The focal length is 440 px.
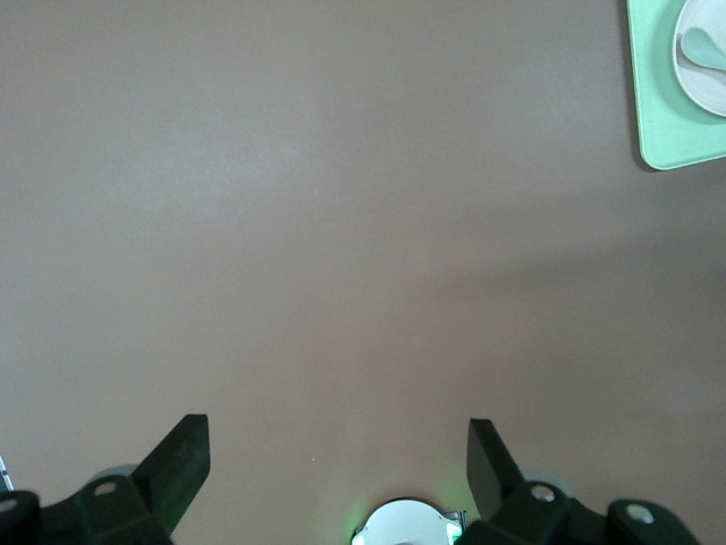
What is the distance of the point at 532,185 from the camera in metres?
0.623

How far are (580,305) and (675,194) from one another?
0.667ft

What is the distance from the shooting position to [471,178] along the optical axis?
0.623 metres

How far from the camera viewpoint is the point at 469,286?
65.5cm

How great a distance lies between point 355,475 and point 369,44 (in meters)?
0.656

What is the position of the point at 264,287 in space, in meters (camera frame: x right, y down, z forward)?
(-0.153, 0.016, 0.663)

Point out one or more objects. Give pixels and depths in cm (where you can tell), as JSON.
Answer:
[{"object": "tray", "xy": [664, 125], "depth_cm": 59.8}, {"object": "plate", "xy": [709, 85]}]

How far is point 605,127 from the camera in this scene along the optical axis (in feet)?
1.982

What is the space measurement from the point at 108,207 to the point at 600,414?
32.27 inches

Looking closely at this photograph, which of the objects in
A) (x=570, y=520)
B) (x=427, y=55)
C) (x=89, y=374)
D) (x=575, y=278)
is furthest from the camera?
(x=89, y=374)

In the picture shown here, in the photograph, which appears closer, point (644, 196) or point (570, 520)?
point (570, 520)

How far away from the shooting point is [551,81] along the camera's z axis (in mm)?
593

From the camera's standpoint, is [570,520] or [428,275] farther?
[428,275]

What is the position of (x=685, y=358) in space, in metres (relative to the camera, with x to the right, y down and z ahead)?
(0.491, 0.124, 0.669)

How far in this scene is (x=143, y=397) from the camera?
70.6 centimetres

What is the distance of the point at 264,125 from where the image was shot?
0.614 meters

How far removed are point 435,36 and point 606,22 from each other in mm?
226

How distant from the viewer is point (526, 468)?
716 mm
